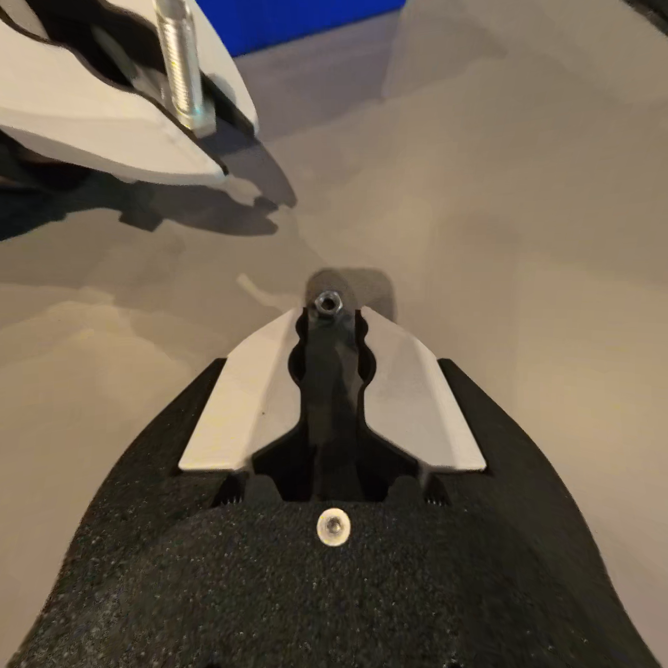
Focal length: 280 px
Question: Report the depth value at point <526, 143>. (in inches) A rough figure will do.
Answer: Roughly 7 in from the viewpoint.

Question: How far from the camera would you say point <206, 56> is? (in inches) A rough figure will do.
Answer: I'd say 3 in.

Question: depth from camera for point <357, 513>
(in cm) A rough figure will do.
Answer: Around 5 cm.

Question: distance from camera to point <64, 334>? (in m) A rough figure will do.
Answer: Point <64, 334> sits about 0.15 m away.

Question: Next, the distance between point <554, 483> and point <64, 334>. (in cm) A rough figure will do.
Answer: 21 cm

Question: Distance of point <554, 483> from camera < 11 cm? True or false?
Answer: True

